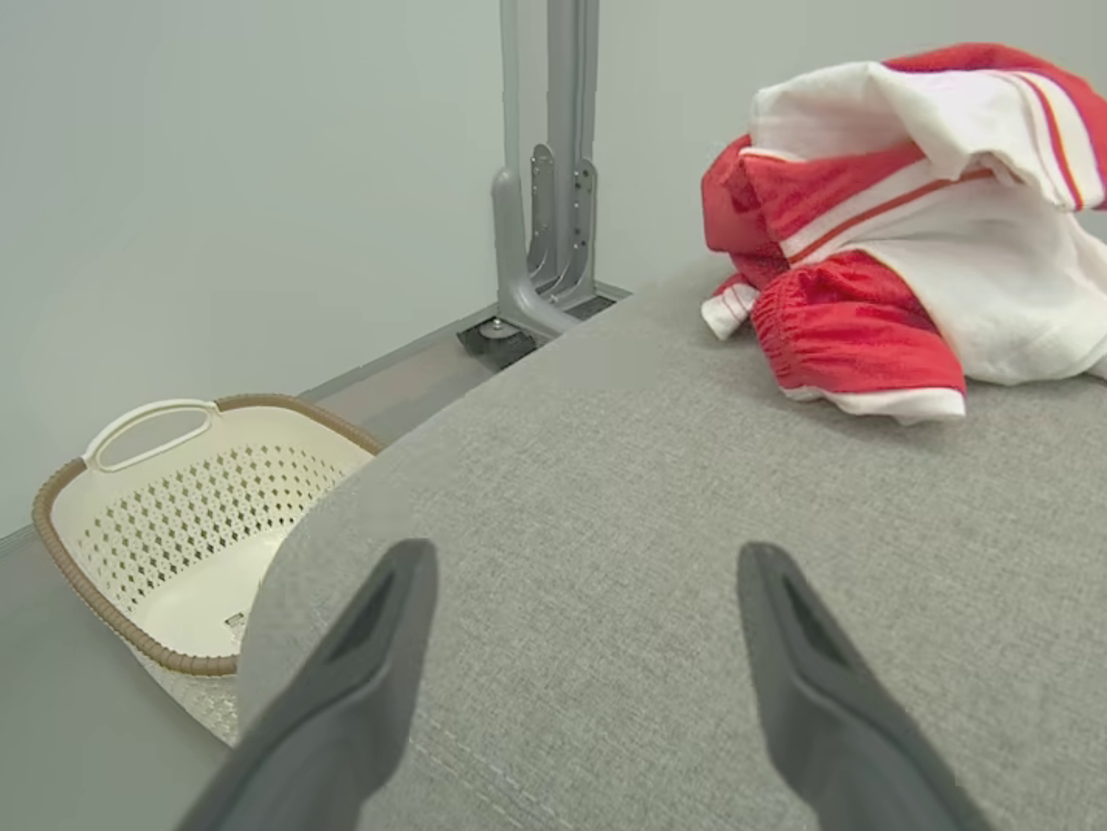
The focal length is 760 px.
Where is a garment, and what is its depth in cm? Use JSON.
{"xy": [900, 191], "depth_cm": 27.8}
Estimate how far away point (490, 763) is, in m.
0.197
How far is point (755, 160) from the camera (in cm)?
29.3
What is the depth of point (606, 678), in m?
0.206
